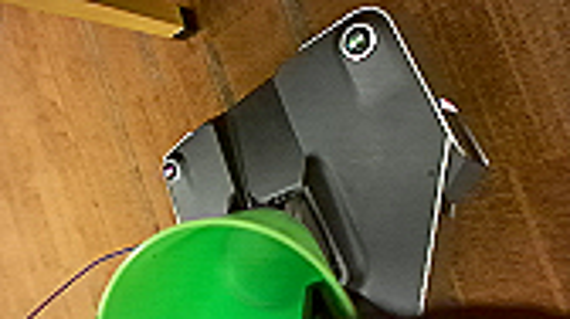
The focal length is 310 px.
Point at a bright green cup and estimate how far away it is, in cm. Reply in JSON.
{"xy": [232, 266], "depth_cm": 16.6}
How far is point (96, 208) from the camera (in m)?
1.56
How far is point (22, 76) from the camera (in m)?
1.77
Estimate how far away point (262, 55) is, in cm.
90.0
